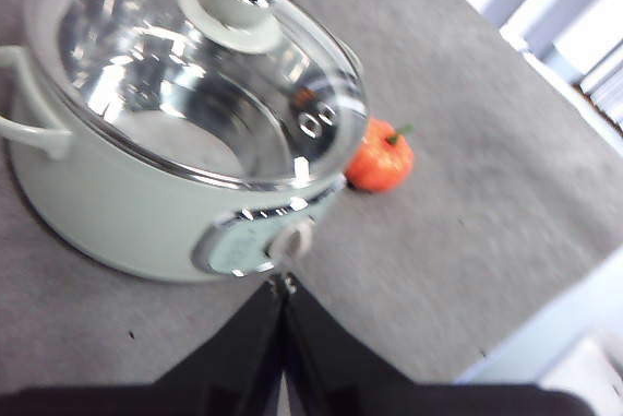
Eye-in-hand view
Operator: Does the lid lie within pixel columns 0 to width / 2?
Robot: yes
Operator: From the camera's view, the lid is on which side of the orange pumpkin: left or right?
Robot: left
Operator: The pot near x=184, y=126 would fall on which page of a book spread, right or left, if the image is printed mirrored?
Robot: right
